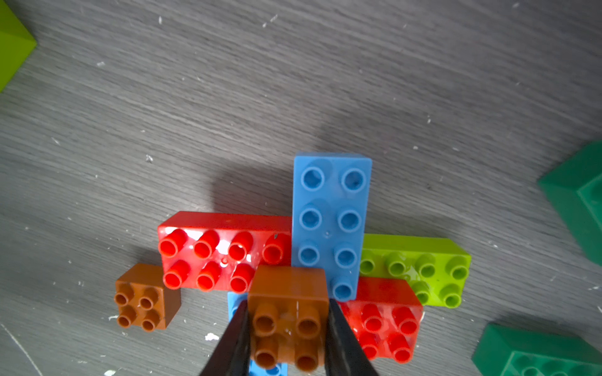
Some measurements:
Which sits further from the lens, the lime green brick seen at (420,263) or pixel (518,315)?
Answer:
Pixel (518,315)
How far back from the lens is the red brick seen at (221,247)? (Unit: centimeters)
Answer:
10.4 cm
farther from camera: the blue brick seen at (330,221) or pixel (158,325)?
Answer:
Pixel (158,325)
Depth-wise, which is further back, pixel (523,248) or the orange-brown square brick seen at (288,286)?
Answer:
Pixel (523,248)
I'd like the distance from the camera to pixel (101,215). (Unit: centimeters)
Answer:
13.4 cm
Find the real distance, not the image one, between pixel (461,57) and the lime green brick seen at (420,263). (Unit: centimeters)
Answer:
9.2 cm
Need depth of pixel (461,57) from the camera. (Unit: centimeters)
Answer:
9.6 cm
